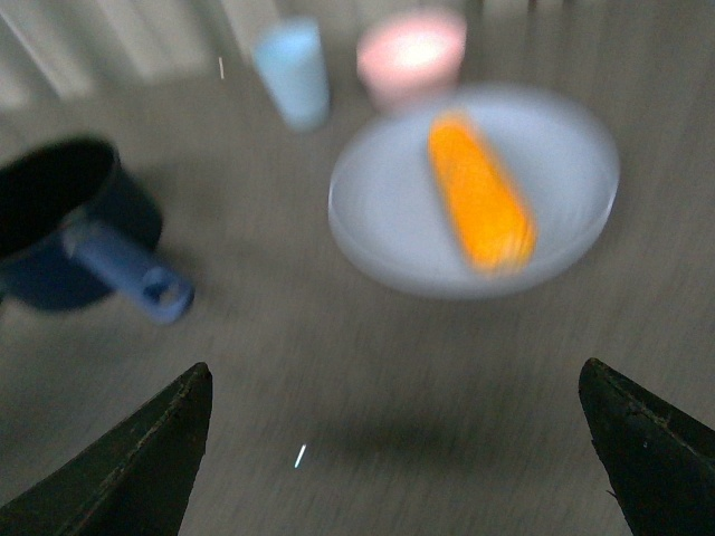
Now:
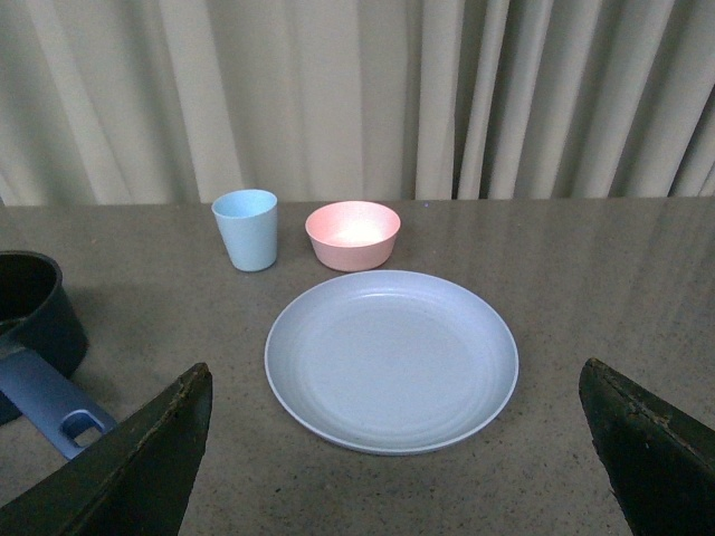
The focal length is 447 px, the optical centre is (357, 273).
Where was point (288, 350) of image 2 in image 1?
[354, 197]
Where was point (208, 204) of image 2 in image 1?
[249, 56]
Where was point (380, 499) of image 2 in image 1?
[462, 334]
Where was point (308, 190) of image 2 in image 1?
[355, 12]
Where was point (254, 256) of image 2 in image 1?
[304, 100]
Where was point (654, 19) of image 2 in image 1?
out of view
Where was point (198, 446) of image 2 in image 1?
on the gripper
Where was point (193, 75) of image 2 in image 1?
out of view
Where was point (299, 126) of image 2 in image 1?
out of view
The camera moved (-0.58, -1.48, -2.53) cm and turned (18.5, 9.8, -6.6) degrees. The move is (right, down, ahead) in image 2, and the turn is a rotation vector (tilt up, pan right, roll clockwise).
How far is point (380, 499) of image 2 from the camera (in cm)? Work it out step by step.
Match in image 1: (462, 334)
Lens distortion: small
With the camera's turn undone = (462, 334) rotated by (-18.5, -9.8, 6.6) degrees = (373, 499)
Disparity in x = 373 - 380 = -7 px, too small to triangulate
Depth by eye ≈ 30.5 cm
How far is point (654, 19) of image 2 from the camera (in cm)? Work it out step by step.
Match in image 1: out of view, so can't triangulate
Depth by eye ≈ 55.8 cm
